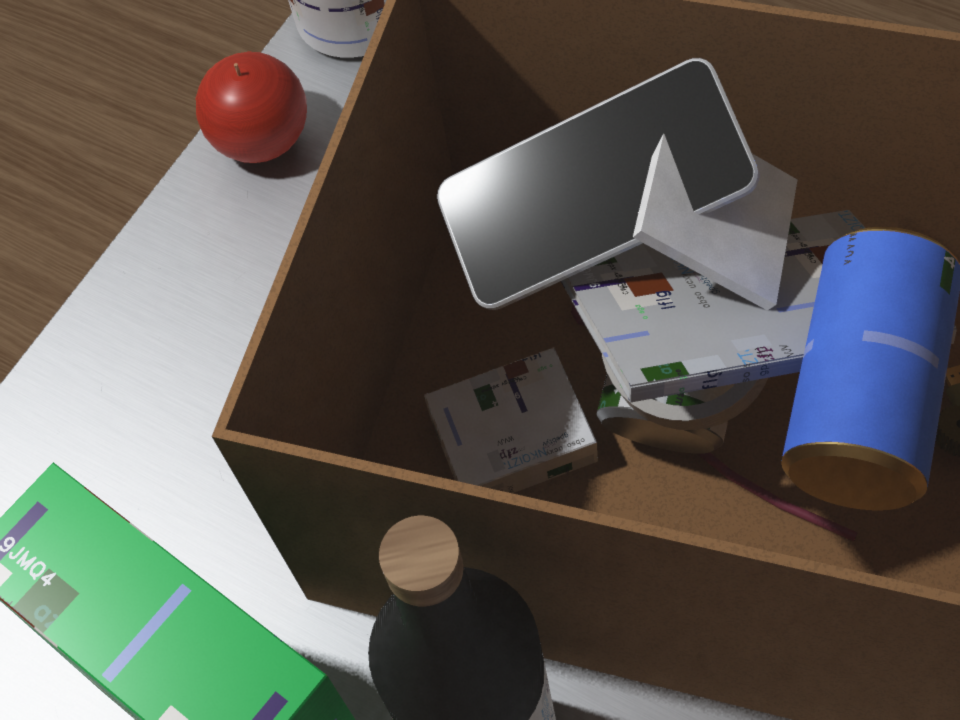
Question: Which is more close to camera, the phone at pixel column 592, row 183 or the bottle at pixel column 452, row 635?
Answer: The bottle

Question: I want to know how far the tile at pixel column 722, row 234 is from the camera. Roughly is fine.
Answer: 75 centimeters

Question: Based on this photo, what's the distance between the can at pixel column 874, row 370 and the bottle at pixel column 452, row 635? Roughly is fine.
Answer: 23 centimeters

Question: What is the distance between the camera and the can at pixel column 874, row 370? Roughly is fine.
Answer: 67 centimeters

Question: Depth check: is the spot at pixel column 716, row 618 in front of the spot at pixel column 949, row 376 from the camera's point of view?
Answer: Yep

